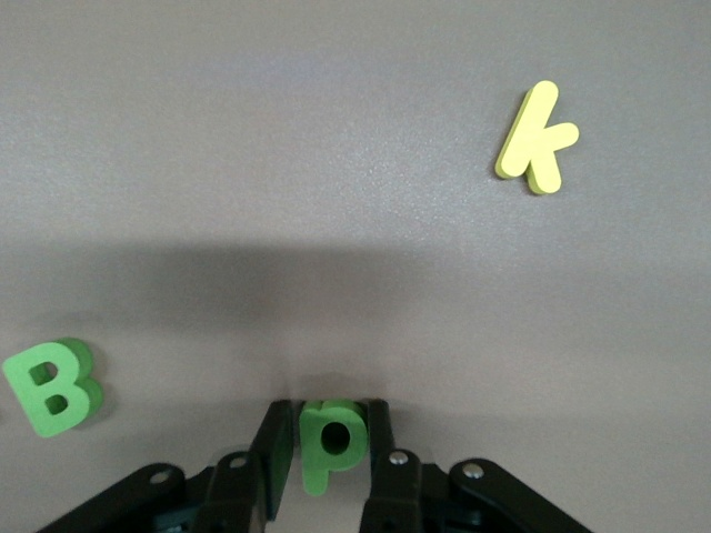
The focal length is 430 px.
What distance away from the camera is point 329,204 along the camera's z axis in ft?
0.494

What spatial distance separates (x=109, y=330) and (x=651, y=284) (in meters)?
0.196

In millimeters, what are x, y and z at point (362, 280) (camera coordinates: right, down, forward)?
(2, 4, 153)

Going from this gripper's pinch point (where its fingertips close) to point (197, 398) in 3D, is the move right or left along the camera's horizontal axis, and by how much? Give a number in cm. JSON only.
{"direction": "left", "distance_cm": 4.7}

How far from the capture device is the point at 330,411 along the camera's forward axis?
14.7 centimetres

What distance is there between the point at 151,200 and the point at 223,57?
0.181ft

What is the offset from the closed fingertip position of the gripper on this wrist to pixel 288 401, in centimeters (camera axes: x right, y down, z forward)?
(-1.4, -1.1, -0.8)

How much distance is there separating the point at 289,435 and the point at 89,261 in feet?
0.308

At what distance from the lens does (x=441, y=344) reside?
0.508 feet

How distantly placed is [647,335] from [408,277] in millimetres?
91

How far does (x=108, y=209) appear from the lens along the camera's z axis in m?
0.149

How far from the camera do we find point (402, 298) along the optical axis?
153mm

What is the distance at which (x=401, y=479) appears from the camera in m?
0.108

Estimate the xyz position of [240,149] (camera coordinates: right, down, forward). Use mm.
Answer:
(-41, -41, 149)

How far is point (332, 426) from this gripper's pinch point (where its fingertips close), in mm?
9

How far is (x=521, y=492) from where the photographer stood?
0.101 meters

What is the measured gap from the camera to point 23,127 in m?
0.147

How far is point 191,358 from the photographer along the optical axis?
154 mm

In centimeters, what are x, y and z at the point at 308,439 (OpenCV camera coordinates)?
(-1.7, 5.8, 14.6)

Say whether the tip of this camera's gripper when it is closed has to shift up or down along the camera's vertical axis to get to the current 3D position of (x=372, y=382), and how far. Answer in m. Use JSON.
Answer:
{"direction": "up", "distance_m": 0.018}

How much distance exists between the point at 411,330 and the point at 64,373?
0.121 m

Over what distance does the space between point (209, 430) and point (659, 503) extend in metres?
0.171
